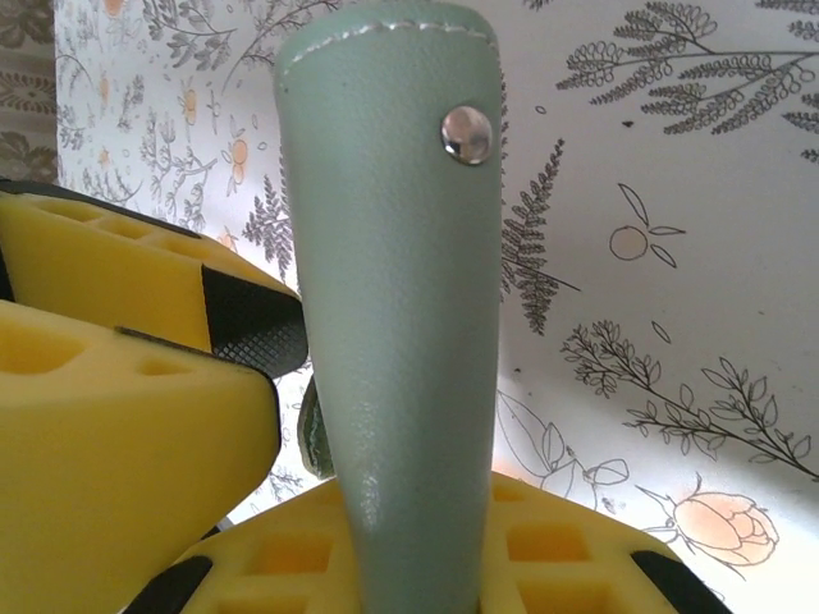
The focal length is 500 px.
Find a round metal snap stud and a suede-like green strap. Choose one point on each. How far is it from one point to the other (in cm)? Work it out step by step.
Round metal snap stud: at (465, 127), depth ≈ 5.4 cm
Suede-like green strap: at (397, 223), depth ≈ 5.3 cm
Gap across the image ≈ 1.3 cm
Depth gap = 5.4 − 5.3 = 0.1 cm
Distance = √(gap across the image² + depth gap²) = √(1.3² + 0.1²) = 1.3 cm
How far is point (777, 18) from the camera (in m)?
0.092
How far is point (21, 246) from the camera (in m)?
0.095
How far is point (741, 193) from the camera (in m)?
0.099
